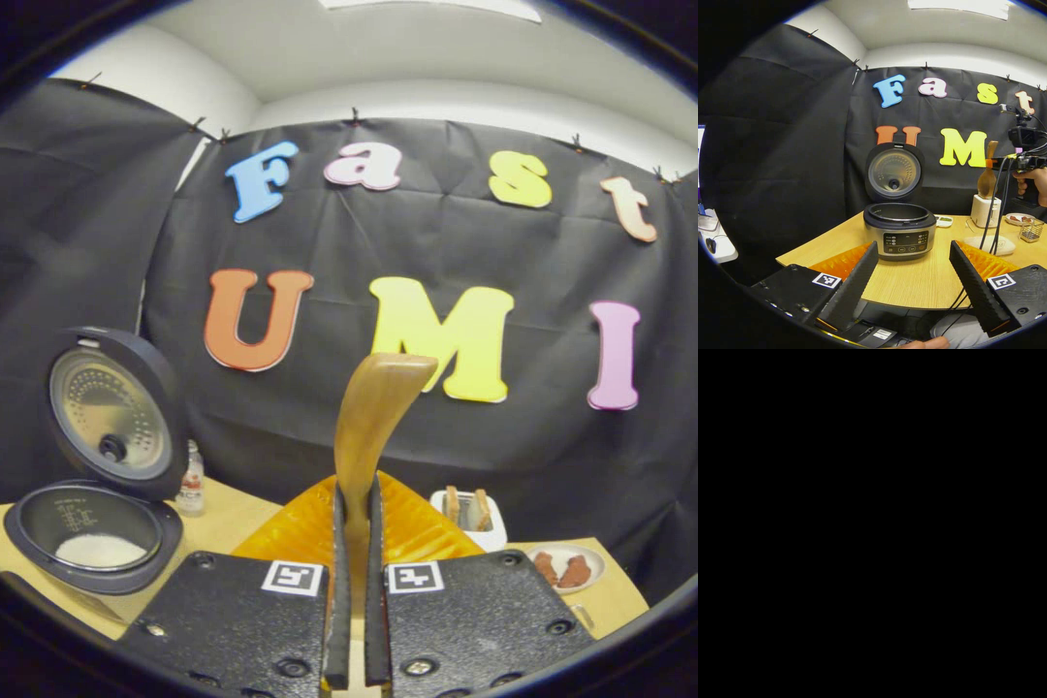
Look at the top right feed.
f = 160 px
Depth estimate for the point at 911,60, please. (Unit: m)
1.002
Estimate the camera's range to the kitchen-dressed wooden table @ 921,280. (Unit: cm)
29.0
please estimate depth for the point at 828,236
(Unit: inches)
22.0
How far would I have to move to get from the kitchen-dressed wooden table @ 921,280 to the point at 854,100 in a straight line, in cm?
129.7
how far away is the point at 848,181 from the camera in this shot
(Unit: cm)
114.1
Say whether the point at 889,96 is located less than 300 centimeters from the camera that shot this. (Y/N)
Y
